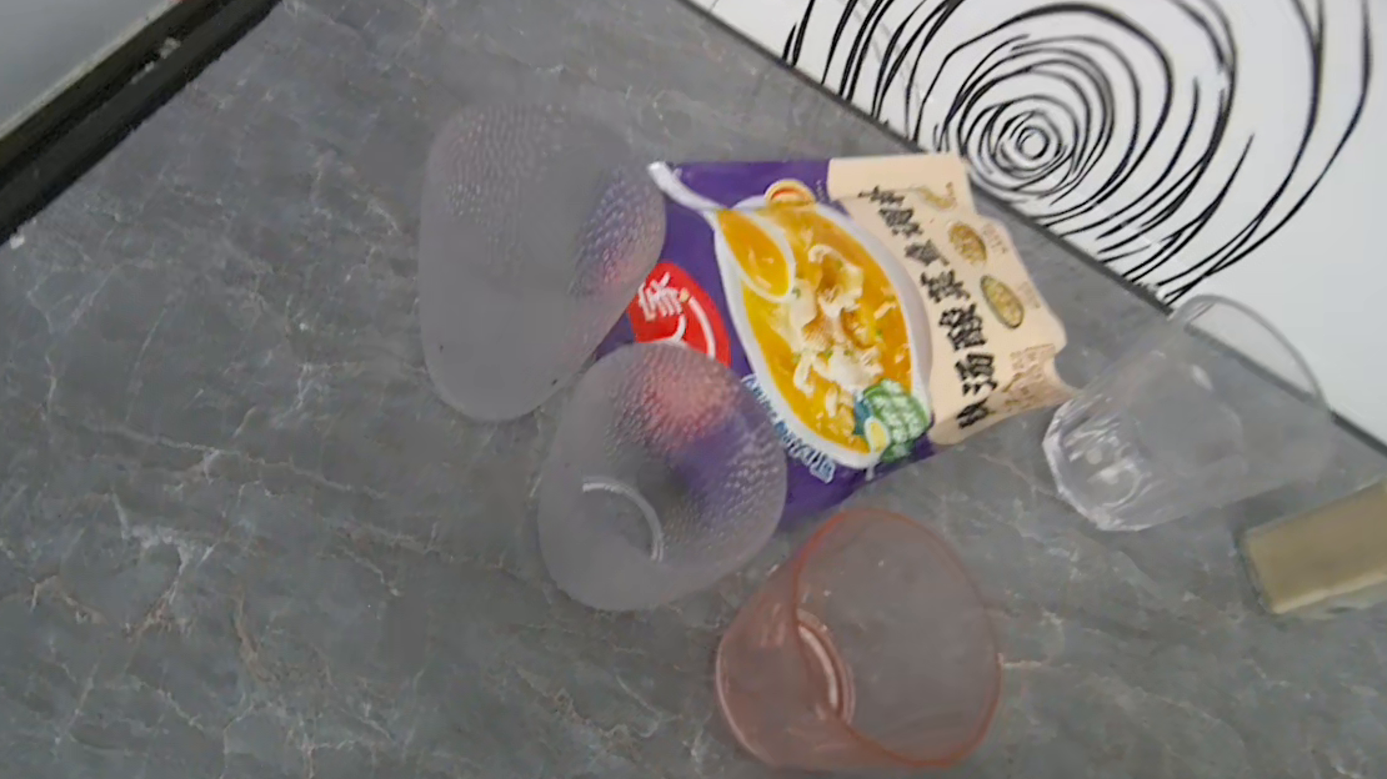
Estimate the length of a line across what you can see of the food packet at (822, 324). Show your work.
Real span ≈ 15.7 cm
Opposite edges: (747, 162), (889, 470)
Span in the image = sqrt((889 - 747)^2 + (470 - 162)^2) = 339 px
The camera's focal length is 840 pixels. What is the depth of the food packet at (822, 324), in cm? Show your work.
Depth = focal length * real span / span in the image = 840 * 15.7 / 339 = 38.9 cm
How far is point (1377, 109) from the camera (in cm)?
45.3
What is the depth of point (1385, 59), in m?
0.437
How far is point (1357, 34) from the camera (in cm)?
43.4
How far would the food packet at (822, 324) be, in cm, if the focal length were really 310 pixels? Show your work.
Depth = focal length * real span / span in the image = 310 * 15.7 / 339 = 14.4 cm
